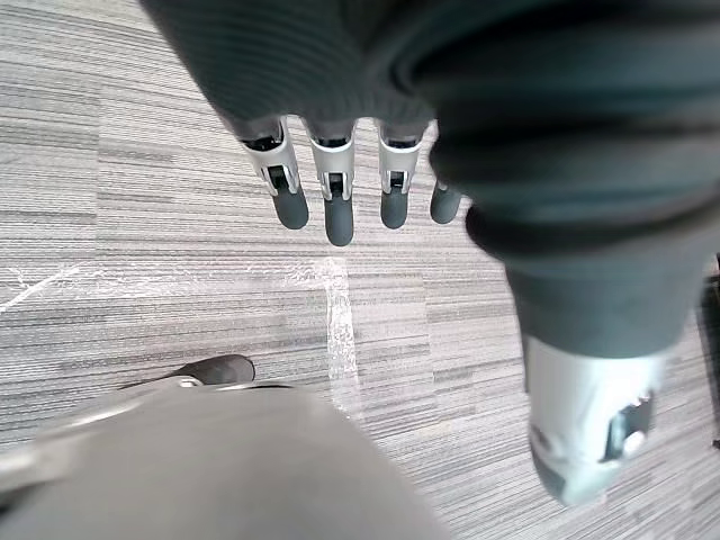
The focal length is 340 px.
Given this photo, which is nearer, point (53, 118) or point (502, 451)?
point (53, 118)

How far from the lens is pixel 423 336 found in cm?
62.9

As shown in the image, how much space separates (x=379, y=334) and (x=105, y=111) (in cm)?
52.6

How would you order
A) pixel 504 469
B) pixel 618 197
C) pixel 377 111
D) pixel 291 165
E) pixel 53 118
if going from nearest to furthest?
pixel 618 197, pixel 377 111, pixel 291 165, pixel 53 118, pixel 504 469

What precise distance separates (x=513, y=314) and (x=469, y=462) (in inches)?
12.22

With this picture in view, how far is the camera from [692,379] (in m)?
1.01

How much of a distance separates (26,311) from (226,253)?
24.4 cm

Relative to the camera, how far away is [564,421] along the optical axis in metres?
0.07

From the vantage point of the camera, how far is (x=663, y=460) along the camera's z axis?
894 millimetres

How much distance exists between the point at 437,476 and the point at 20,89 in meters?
0.86

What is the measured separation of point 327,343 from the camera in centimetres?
55.3

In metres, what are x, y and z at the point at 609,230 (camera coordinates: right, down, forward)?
(0.031, -0.006, 0.044)

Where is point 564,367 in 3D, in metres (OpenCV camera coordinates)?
(0.038, 0.017, 0.067)

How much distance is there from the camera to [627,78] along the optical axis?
1.50 inches

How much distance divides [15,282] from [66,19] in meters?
0.38

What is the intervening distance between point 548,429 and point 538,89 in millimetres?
68

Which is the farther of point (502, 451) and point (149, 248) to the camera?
point (502, 451)

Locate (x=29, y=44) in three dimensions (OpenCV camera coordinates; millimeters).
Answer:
(-469, -322, 454)

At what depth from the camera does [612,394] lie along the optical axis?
6.5 centimetres

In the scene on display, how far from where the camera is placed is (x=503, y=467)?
2.200 feet

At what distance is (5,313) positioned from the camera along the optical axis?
41.0 centimetres

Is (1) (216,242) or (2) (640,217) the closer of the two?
(2) (640,217)

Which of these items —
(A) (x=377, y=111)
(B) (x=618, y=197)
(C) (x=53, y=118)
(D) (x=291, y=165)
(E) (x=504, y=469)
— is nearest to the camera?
(B) (x=618, y=197)
